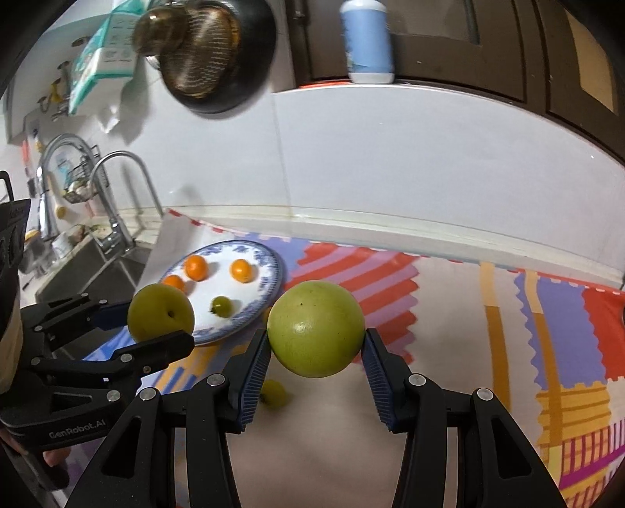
camera depth of the small green fruit at (274, 393) = 18.9 centimeters.
the spot at pixel (279, 290) farther than the large green apple at (315, 328) by = 22.5 centimeters.
depth at the spot at pixel (130, 256) = 49.6 centimeters.
the spot at pixel (271, 195) distance from lens = 38.1 centimeters.
range to the spot at pixel (236, 179) = 38.1 centimeters.
